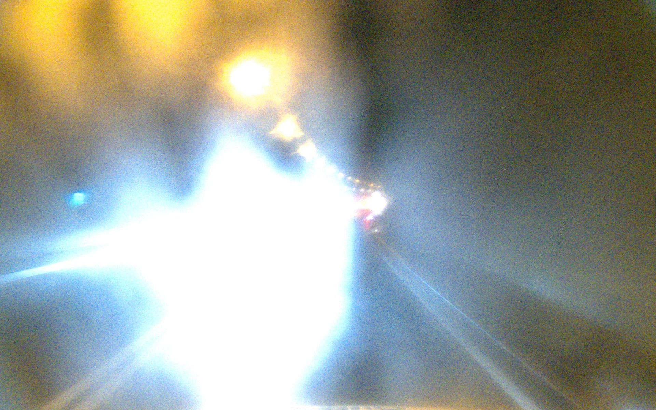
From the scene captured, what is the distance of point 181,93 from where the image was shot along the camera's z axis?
18567mm

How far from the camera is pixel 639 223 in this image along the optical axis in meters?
5.89

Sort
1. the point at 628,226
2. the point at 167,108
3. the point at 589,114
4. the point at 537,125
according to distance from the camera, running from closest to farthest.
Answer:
1. the point at 628,226
2. the point at 589,114
3. the point at 537,125
4. the point at 167,108

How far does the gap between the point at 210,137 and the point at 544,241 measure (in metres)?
22.1

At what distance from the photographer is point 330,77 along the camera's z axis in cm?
1641

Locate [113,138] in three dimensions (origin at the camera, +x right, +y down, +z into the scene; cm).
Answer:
(-708, -194, 1780)

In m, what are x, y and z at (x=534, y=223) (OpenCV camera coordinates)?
(3.28, 0.35, 9.00)

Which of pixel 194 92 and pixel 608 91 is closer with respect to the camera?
pixel 608 91

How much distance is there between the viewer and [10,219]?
1239 centimetres

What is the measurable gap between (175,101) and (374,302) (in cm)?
1302

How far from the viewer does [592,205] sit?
697 centimetres

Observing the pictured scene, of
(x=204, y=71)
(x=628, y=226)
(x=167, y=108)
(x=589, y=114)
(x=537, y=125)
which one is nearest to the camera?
(x=628, y=226)

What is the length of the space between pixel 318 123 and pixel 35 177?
48.5ft

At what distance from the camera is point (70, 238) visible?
48.4 ft

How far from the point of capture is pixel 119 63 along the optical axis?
545 inches

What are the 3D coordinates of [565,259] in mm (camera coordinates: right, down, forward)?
(3193, 753, 7577)

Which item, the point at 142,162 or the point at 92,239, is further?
the point at 142,162

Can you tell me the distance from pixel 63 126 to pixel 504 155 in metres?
11.2

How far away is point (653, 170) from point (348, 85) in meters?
12.4

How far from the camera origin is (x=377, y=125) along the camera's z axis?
26138mm

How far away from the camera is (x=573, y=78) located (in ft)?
24.2

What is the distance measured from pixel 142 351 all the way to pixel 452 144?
1098cm

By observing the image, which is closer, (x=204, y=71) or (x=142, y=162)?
(x=204, y=71)
